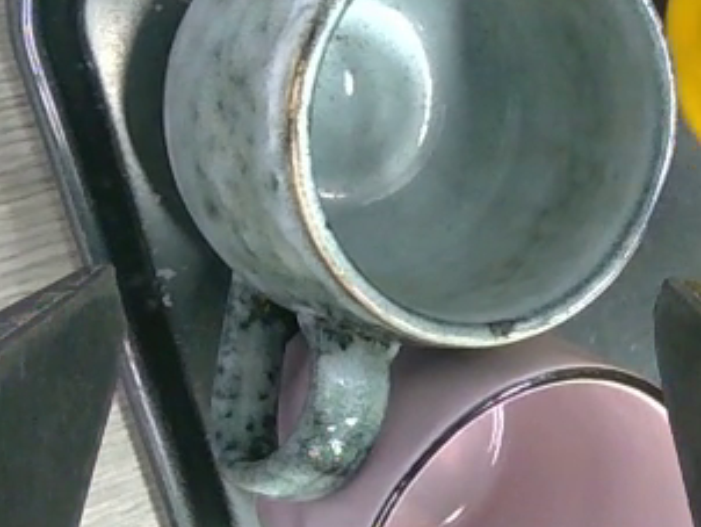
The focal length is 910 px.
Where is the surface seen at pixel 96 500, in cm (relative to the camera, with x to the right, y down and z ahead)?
(-6.3, 5.9, 23.6)

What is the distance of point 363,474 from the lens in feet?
0.56

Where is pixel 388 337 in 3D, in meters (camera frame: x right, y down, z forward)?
(0.007, 0.013, 0.166)

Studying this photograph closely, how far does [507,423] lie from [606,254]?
0.09 m

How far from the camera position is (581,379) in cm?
17.6

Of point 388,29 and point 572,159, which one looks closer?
point 572,159

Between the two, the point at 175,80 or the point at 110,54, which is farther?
the point at 110,54

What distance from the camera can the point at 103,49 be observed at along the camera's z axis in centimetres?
21.0

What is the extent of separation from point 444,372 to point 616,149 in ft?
0.19

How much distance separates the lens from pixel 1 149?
209 mm

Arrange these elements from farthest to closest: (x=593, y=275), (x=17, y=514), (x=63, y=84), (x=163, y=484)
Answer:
(x=163, y=484), (x=63, y=84), (x=593, y=275), (x=17, y=514)

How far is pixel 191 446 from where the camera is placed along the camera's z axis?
0.23 metres

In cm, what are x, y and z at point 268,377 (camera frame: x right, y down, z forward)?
(-1.8, 2.5, 20.9)

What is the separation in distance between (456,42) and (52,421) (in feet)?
0.47

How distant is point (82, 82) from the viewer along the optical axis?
206 mm

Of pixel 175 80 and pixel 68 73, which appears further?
pixel 68 73

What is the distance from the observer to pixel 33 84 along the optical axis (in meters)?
0.19

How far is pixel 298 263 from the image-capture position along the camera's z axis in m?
0.16

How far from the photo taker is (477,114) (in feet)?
0.74

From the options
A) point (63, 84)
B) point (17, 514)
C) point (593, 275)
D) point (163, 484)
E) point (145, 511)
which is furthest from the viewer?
point (145, 511)

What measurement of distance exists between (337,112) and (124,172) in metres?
0.05

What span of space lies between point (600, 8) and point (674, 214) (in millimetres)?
132

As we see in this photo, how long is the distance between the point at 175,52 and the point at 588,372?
10.3 centimetres
